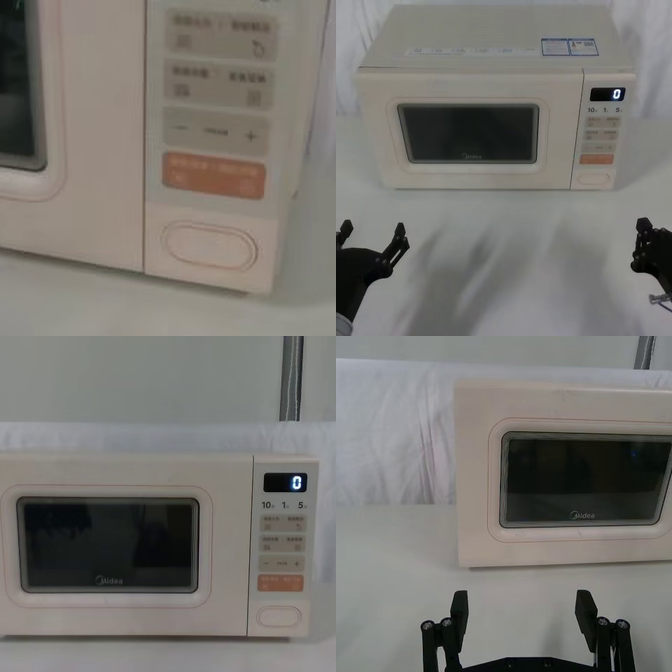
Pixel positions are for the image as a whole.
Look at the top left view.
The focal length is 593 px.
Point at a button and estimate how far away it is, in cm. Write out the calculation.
Pixel: (210, 243)
Edge pixels: (161, 240), (257, 252)
Span in the image = √((257 - 161)² + (252 - 240)²) = 97 px
Actual span ≈ 5.7 cm
Depth = focal length · actual span / span in the image = 593 · 5.7 / 97 = 34.8 cm
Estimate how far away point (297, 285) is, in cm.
38.4
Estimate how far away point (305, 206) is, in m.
0.481
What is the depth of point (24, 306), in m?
0.353
